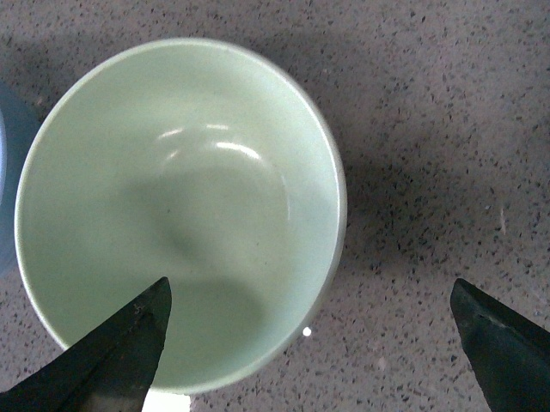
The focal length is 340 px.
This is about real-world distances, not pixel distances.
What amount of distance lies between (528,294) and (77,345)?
17.4cm

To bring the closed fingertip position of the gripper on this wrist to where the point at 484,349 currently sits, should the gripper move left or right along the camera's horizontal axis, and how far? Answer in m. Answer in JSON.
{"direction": "right", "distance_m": 0.045}

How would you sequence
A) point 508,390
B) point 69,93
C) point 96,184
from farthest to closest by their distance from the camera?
point 96,184 → point 69,93 → point 508,390

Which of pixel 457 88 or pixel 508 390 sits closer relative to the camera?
pixel 508 390

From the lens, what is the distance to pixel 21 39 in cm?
21.1

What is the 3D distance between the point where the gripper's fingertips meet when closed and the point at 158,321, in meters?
0.04

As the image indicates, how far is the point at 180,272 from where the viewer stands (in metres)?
0.18

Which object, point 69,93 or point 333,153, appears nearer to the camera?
point 333,153

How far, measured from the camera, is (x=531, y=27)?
0.16 m

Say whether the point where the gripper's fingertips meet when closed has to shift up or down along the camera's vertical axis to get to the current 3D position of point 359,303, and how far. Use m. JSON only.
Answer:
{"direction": "down", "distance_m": 0.022}

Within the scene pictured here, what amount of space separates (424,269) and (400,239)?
0.02 m

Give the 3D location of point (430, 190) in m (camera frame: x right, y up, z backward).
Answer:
(0.073, 0.010, -0.161)

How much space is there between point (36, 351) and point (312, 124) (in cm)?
20.1

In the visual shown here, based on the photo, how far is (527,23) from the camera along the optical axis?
0.522 feet

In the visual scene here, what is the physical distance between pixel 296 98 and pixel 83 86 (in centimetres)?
8.5

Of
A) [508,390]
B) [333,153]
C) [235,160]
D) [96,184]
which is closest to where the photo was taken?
[508,390]

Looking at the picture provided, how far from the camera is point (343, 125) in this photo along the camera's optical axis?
0.560 ft

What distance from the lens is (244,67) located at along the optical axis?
0.12 meters

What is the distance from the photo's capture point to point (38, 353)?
193 mm

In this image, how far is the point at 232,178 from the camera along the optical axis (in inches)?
6.99

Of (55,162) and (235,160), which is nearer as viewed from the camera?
(55,162)

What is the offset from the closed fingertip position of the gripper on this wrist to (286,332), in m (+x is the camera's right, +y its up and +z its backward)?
(-0.004, -0.018, -0.013)

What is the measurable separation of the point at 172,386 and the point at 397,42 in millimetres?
181

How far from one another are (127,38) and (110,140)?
0.08m

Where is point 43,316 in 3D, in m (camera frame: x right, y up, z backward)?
(-0.089, -0.041, -0.130)

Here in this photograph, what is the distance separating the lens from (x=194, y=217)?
180 millimetres

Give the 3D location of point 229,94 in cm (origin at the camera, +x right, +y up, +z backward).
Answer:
(-1.9, 4.9, -14.6)
